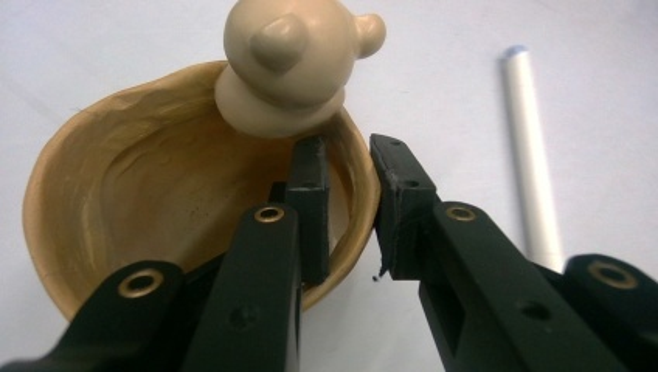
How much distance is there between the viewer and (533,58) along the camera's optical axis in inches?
7.96

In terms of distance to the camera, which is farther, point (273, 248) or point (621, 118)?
point (621, 118)

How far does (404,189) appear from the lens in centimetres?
8.2

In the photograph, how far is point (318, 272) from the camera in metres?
0.083

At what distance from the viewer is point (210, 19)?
0.192m

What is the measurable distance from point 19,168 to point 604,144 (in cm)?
29.8

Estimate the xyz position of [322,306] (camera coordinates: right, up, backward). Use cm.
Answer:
(-0.3, -5.2, -14.6)

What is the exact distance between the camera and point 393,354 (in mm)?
142

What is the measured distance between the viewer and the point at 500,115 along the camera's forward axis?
18.6cm

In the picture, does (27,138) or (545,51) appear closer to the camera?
(27,138)

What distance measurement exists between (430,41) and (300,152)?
14.4 centimetres

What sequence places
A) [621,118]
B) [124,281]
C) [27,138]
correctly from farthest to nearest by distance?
1. [621,118]
2. [27,138]
3. [124,281]

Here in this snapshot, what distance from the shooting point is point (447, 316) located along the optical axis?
2.86 inches

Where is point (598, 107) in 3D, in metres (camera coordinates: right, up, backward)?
(0.156, 0.046, -0.194)

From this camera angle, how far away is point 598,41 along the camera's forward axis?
211 millimetres

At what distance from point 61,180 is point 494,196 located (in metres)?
0.176

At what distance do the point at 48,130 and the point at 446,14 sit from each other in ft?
0.747
